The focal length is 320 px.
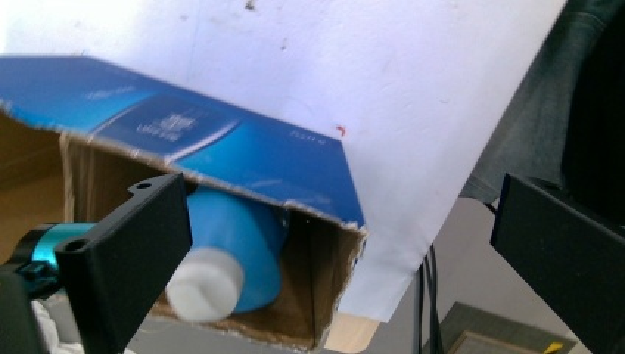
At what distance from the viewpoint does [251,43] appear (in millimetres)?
282

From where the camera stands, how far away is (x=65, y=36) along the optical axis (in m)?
0.277

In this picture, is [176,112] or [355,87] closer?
[176,112]

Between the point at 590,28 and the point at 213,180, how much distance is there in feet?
1.499

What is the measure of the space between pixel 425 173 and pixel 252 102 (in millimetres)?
189

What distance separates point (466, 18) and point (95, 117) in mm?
294

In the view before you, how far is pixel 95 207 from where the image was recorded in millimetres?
183

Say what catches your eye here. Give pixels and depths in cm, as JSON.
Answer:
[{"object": "box", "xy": [221, 148], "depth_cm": 19.2}, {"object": "bottle", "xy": [241, 247], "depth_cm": 15.8}]

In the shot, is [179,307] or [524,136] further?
[524,136]

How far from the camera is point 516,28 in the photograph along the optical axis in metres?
0.283

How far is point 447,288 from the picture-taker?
118.3 cm

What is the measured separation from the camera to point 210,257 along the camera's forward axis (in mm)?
144

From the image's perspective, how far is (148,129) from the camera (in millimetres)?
181

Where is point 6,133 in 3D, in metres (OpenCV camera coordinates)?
(-0.232, -0.033, 0.241)

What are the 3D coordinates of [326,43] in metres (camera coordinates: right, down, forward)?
(0.012, -0.119, 0.284)

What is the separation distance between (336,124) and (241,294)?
0.203 meters

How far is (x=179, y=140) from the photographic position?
0.180m

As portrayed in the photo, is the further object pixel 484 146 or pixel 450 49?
pixel 484 146
